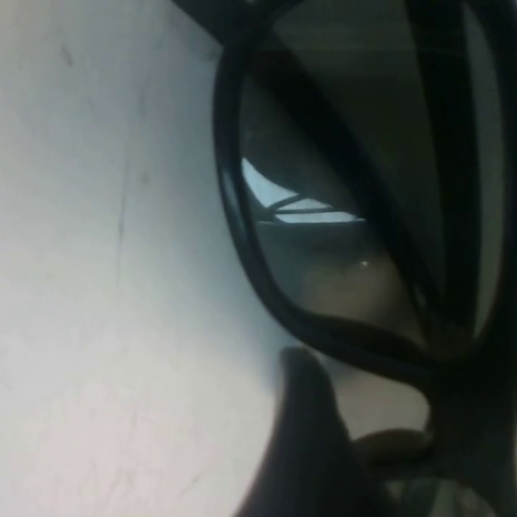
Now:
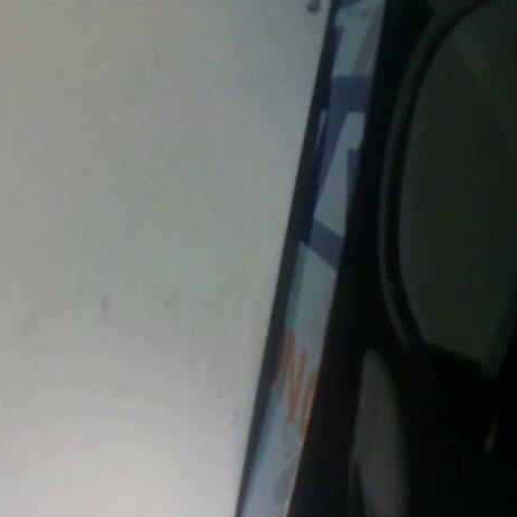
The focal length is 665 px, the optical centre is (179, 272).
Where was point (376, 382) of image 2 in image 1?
on the gripper
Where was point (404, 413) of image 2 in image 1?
on the gripper
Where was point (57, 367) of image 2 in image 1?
out of view
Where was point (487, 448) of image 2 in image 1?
on the gripper
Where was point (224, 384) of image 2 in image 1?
out of view
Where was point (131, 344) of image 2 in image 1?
out of view
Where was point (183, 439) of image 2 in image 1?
out of view
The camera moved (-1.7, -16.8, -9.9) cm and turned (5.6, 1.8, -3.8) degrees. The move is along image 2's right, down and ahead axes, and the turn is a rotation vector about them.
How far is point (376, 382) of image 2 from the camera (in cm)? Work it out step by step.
In image 1: it moves with the camera, so can't triangulate
Depth by eye: about 10.7 cm
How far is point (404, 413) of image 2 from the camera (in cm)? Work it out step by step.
In image 1: it moves with the camera, so can't triangulate
Depth by eye: about 9.4 cm
